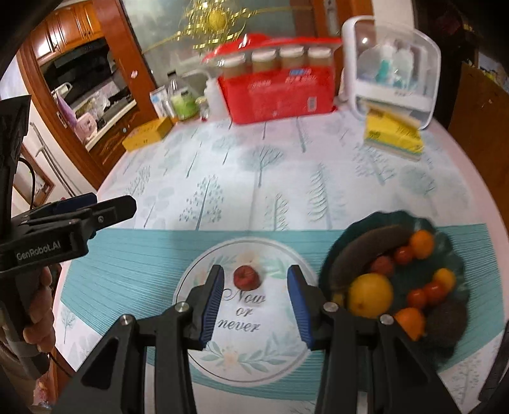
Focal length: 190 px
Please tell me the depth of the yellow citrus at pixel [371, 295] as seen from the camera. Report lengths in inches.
That's 6.1 in.
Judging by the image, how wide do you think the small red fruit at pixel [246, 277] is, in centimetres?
Around 3.3 cm across.
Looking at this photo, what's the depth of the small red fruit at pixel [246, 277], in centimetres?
Estimated at 22.1 cm.
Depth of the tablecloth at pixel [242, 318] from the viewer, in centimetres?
Somewhere near 21.8 cm.
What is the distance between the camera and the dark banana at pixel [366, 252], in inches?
About 7.8 in from the camera.
